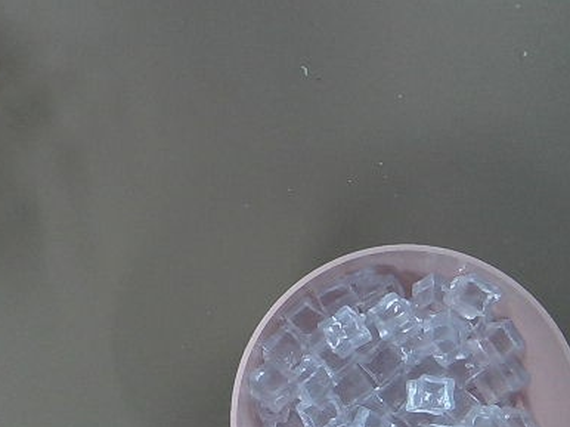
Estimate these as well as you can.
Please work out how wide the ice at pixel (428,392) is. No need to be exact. 3 centimeters.
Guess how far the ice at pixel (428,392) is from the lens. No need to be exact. 42 centimeters.
